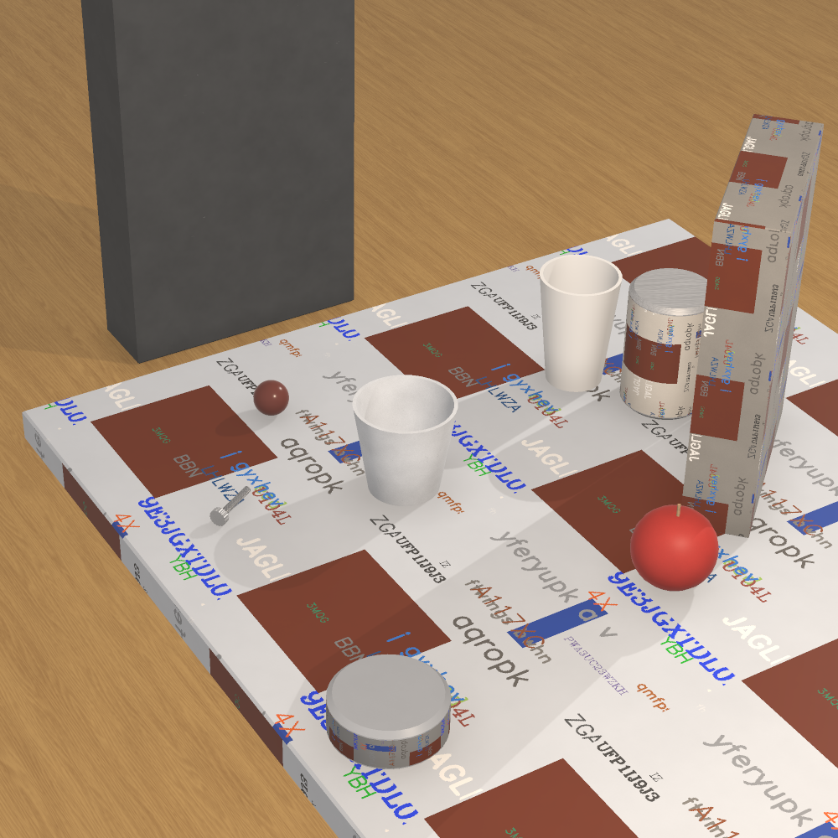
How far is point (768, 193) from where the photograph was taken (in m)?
1.461

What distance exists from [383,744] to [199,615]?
0.702 feet

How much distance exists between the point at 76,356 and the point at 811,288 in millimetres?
1234

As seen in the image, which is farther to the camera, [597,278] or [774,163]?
[597,278]

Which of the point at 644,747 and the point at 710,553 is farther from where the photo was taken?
the point at 710,553

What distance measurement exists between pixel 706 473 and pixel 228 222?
169.4 centimetres

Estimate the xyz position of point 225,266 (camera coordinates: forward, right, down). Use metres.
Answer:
(3.159, -0.304, -0.241)

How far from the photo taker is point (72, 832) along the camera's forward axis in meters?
2.335

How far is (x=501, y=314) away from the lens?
1.838 meters

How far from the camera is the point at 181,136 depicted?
2.995m

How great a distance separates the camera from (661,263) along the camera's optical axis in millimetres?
1922

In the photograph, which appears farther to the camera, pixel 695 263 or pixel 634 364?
pixel 695 263

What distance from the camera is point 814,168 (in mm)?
1547

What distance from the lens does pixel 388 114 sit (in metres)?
3.929

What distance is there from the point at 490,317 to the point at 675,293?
229mm

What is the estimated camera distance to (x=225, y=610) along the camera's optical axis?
148.3 centimetres

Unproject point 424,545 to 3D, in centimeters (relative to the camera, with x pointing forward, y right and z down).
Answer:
(155.1, 0.4, 9.8)
